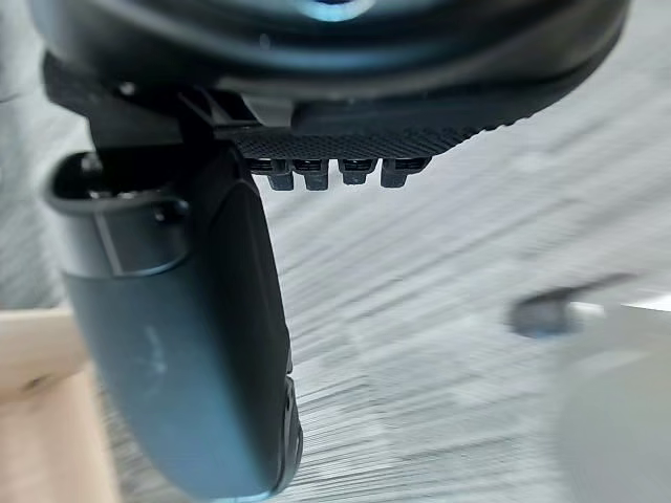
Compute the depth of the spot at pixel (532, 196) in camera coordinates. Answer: Roughly 51.5 cm from the viewpoint.
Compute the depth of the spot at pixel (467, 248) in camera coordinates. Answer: Roughly 56.0 cm from the viewpoint.
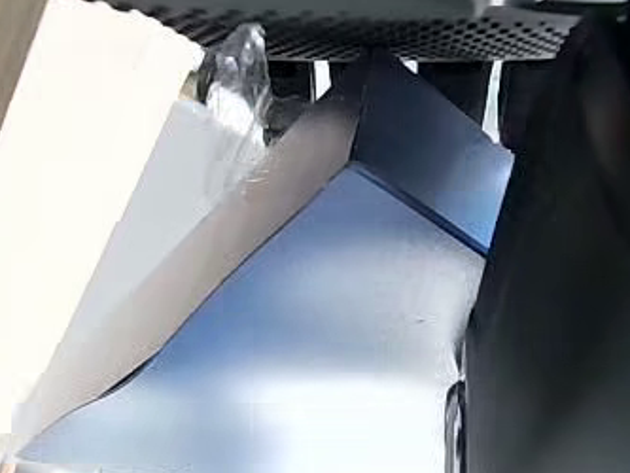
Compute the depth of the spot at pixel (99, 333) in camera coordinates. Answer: Roughly 13.4 cm from the viewpoint.
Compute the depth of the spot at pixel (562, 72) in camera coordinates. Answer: Roughly 5.0 cm from the viewpoint.
